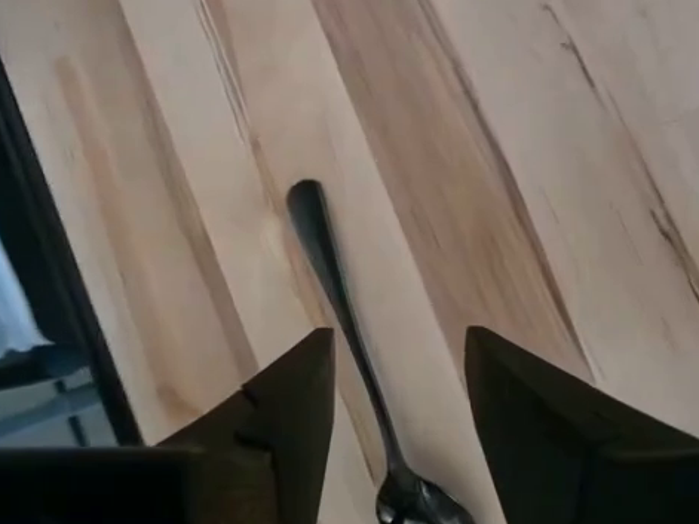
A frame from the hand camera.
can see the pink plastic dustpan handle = no
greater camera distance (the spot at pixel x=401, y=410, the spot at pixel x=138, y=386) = the spot at pixel x=138, y=386
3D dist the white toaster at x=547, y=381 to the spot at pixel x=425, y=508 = no white toaster in view
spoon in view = yes
